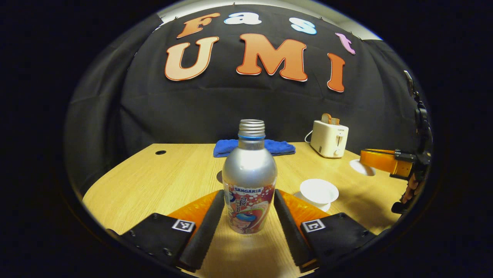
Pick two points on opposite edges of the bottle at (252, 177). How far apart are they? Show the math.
Real size ≈ 5.5 cm
Endpoints: (222, 177), (276, 177)
Apparent size = 276 - 222 = 54 px
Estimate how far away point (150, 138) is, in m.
0.522
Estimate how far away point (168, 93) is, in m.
0.465
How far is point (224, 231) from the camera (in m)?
0.147
